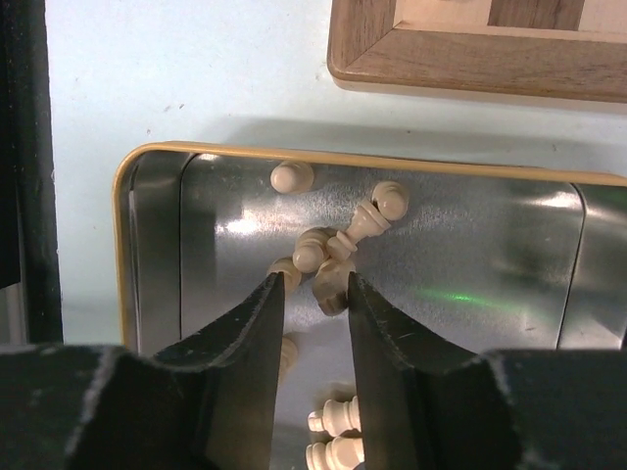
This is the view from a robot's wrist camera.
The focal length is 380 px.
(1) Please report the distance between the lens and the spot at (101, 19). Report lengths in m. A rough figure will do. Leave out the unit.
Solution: 0.18
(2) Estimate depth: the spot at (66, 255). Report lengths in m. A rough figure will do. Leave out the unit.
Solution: 0.20
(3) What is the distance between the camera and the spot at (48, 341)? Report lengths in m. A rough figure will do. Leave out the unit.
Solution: 0.22
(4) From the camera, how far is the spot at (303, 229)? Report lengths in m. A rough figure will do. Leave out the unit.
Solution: 0.18
